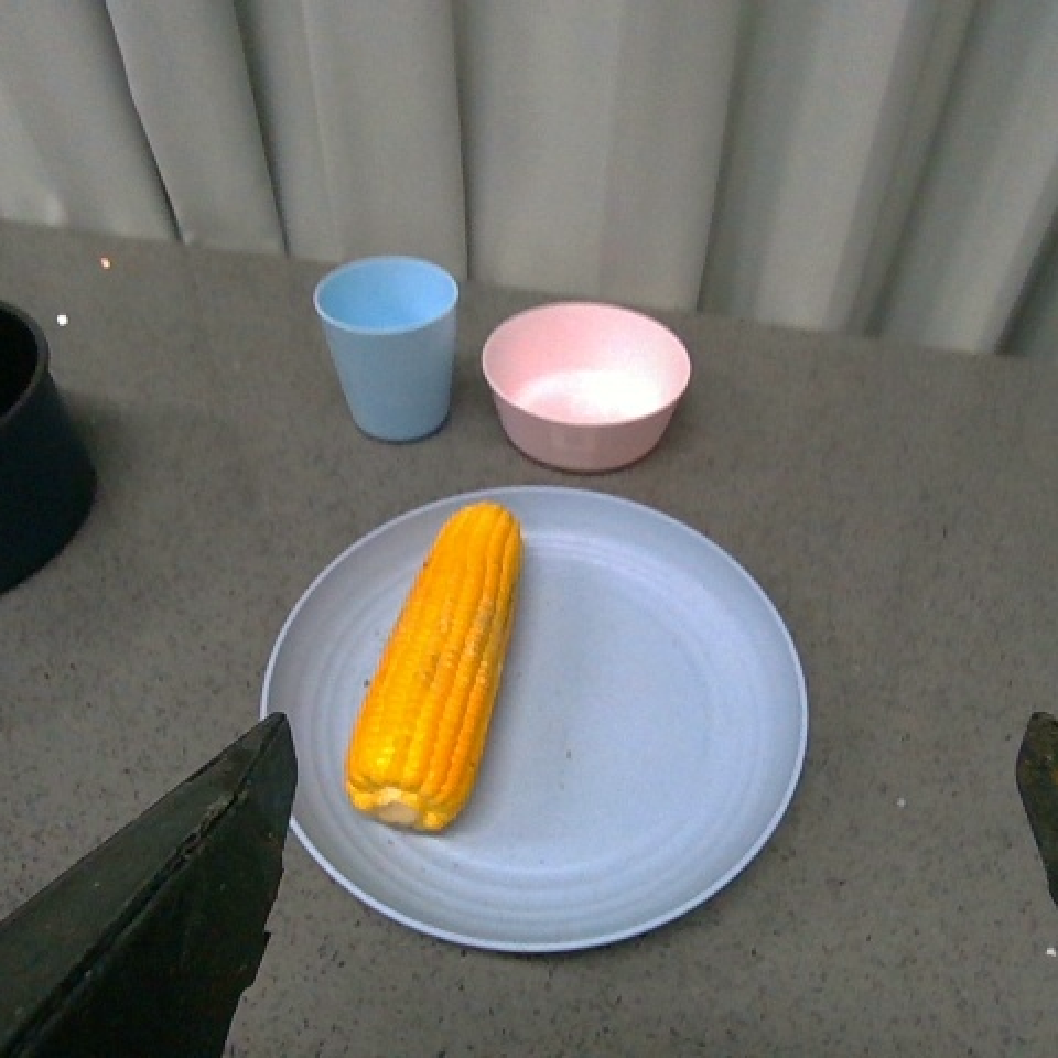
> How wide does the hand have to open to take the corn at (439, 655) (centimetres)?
4.8 cm
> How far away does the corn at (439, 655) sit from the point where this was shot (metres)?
0.347 m
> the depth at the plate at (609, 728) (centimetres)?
38.1 cm
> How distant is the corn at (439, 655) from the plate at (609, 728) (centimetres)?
8.5 cm
